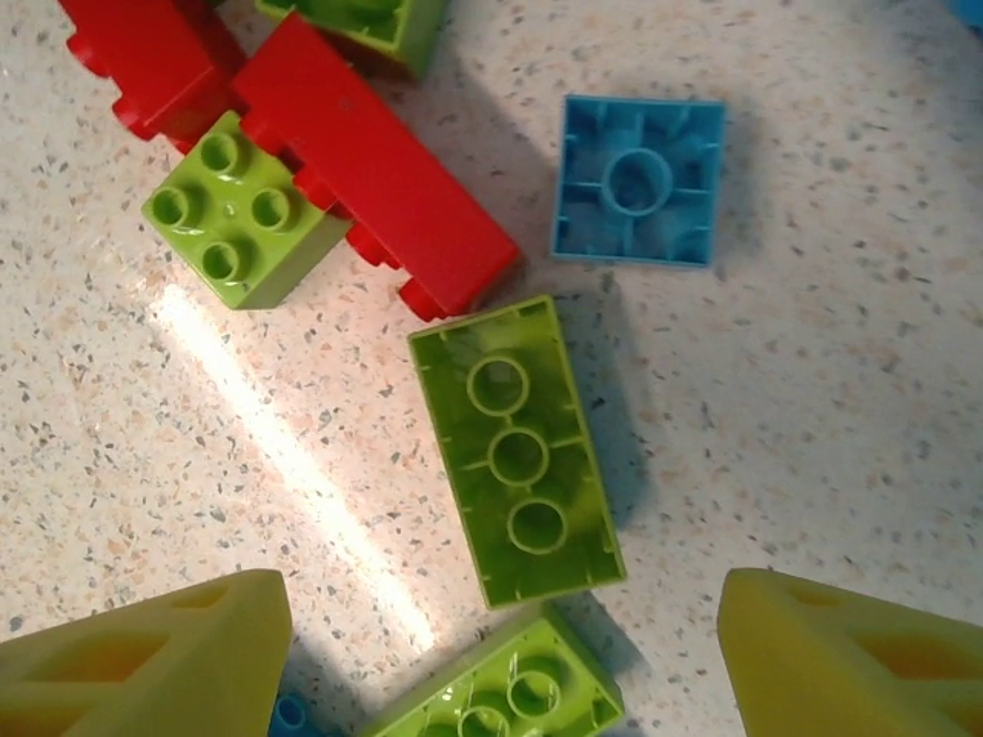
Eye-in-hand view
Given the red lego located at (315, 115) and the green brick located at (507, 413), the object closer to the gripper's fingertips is the green brick.
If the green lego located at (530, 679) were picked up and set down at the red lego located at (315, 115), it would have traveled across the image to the left.
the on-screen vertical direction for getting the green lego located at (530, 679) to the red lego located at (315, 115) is up
